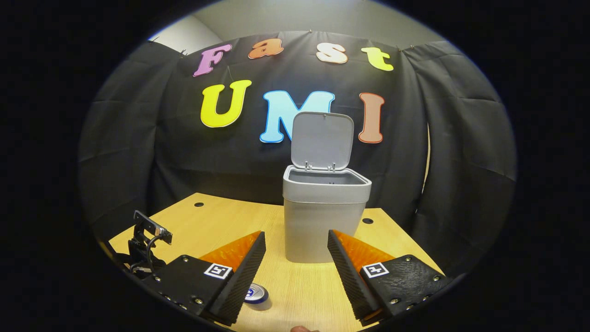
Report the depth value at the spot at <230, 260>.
8.1 centimeters, roughly.
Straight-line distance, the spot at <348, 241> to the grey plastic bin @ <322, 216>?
roughly 18.4 centimeters
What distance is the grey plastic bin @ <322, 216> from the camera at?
Around 29.5 centimeters.
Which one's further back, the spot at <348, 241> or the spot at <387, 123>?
Probably the spot at <387, 123>.
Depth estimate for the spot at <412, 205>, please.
The camera is 66.6 centimeters from the spot at <412, 205>.
